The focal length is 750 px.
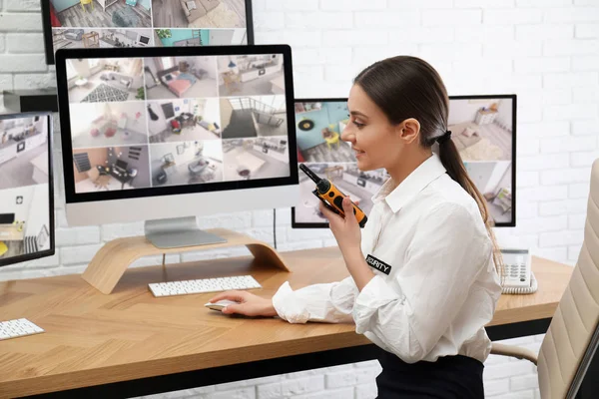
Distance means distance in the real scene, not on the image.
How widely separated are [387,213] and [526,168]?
5.26ft

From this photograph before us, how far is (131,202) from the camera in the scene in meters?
1.88

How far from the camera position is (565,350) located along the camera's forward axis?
4.39 ft

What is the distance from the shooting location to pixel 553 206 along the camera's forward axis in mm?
2982

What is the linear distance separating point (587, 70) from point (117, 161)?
78.0 inches

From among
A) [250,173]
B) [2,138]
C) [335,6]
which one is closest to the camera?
[2,138]

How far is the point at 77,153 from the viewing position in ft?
6.01

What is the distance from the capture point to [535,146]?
2914 millimetres

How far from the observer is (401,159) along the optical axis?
1.48m

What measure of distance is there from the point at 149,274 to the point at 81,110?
0.47 meters

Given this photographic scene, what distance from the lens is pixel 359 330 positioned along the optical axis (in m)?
1.38

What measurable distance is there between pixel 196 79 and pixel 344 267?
2.13 ft

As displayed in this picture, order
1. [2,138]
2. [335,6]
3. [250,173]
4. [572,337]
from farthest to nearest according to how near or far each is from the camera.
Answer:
[335,6] > [250,173] > [2,138] > [572,337]

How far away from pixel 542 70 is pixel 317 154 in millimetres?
1222

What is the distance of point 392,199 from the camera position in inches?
57.4

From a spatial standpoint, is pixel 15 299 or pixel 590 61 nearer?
pixel 15 299

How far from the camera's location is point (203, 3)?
2299 mm

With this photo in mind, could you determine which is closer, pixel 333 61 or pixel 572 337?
pixel 572 337

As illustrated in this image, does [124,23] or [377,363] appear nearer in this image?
[124,23]

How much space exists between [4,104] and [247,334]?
1152 mm

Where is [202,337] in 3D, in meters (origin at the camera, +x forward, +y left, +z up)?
(1.48, 0.19, -0.27)

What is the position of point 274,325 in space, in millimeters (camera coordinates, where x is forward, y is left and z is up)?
(1568, 54, -265)

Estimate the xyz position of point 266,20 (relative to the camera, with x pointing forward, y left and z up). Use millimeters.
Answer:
(2457, 110, 590)
